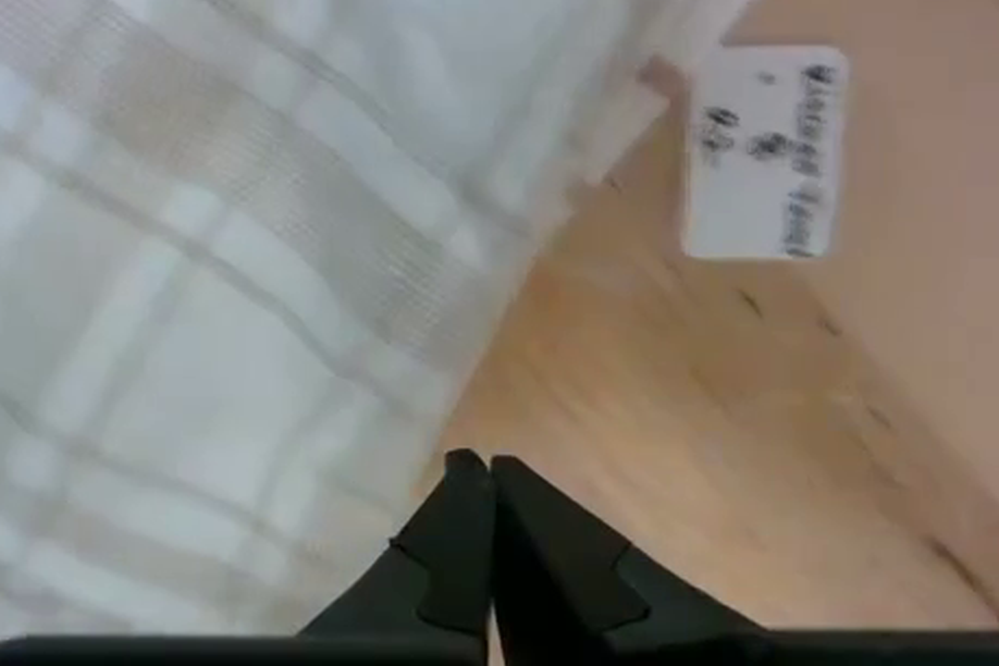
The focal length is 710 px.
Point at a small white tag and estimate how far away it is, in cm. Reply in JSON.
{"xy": [765, 127], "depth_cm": 17.1}
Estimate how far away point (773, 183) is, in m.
0.17
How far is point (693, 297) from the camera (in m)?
0.18
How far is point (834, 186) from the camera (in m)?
0.17
